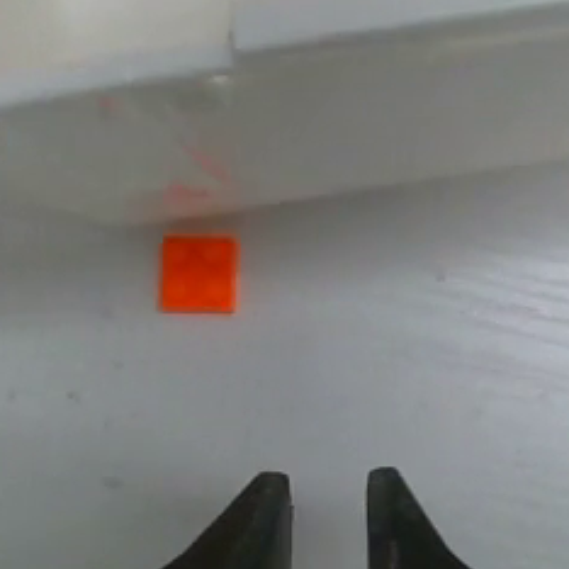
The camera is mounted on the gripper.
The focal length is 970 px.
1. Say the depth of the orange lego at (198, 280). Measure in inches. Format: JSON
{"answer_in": 8.1}
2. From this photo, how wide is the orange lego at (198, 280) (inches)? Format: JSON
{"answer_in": 0.6}
